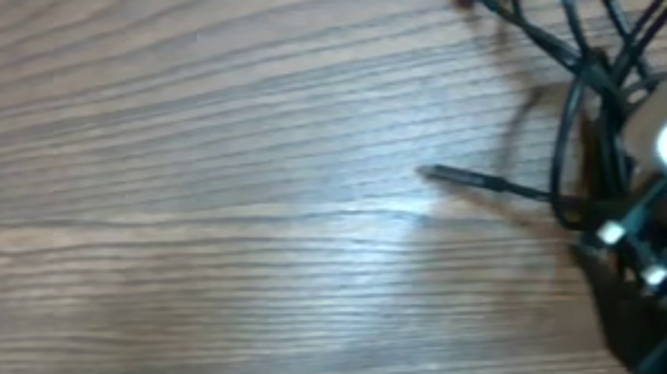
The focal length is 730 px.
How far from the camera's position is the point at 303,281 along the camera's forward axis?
353 millimetres

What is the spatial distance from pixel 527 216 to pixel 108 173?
20.3cm

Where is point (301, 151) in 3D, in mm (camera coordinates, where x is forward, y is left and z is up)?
(361, 15, 16)

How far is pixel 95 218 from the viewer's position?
1.150ft

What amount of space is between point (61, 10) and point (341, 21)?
0.424 feet

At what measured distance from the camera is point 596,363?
1.172ft

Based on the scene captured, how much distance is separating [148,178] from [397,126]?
121mm

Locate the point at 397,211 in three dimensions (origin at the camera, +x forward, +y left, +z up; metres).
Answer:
(0.360, -0.032, -0.013)

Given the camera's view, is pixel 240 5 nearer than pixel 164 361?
No

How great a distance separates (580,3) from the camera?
1.251 ft

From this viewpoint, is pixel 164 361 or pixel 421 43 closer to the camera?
pixel 164 361

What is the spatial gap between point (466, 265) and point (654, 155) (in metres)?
0.19

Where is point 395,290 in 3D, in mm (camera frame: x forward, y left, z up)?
(355, -31, -51)

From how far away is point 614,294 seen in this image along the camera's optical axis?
0.776ft

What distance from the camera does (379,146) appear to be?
0.36 m

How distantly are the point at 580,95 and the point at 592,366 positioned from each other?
14.1 centimetres

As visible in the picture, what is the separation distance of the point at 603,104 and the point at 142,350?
10.11 inches

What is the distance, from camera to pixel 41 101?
35.6 centimetres

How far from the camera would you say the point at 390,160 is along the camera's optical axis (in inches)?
14.31

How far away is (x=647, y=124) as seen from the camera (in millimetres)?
182

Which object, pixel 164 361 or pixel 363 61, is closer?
pixel 164 361
